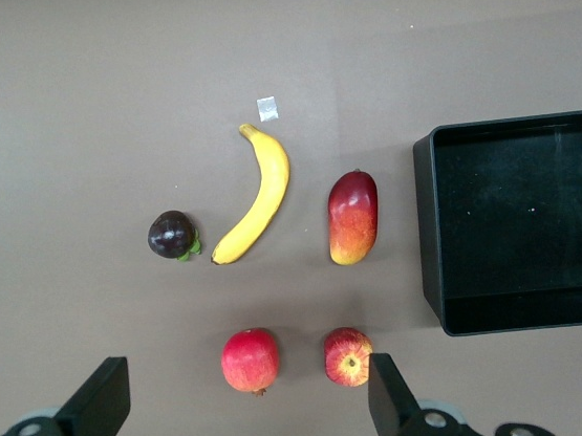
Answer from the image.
What's the distance to the red-yellow mango at (353, 217) from the camera position? Answer: 502 mm
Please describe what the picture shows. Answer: Several pieces of fruit, including a yellow banana and a red-and-yellow mango, lie on a plain greyish surface beside a dark, open container, with black gripper parts visible along the lower edge.
please estimate depth for the dark mangosteen at (173, 235) Answer: 508 mm
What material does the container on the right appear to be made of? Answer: Plastic
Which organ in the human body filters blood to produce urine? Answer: The kidney
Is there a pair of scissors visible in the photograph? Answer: No, there is not.
